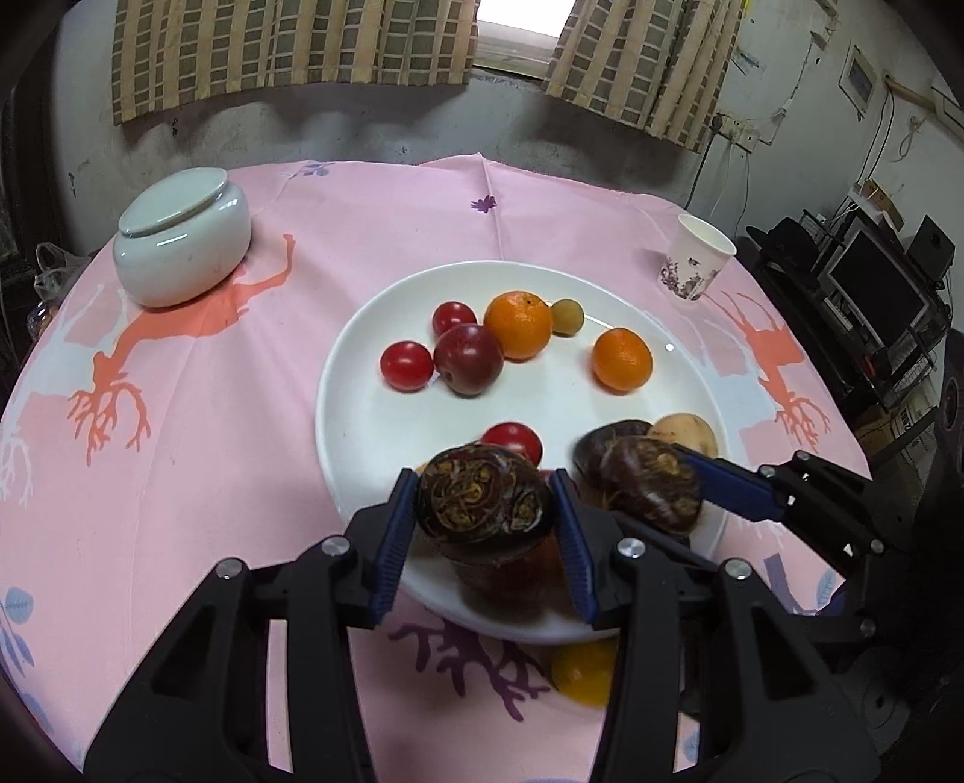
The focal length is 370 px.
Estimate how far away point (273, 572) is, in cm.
7.1
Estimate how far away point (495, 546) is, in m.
0.10
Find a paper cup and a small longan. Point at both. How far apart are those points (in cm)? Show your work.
Paper cup: at (696, 259), depth: about 31.0 cm
Small longan: at (567, 317), depth: about 26.5 cm
Gap in the image plane: about 16.9 cm
Depth gap = 31.0 - 26.5 = 4.5 cm
Straight-line distance = sqrt(gap in the image plane^2 + depth gap^2) = sqrt(16.9^2 + 4.5^2) = 17.5 cm
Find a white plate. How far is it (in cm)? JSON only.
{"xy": [362, 434], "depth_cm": 19.0}
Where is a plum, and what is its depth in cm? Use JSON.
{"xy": [469, 360], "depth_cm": 20.5}
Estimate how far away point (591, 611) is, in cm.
6.5
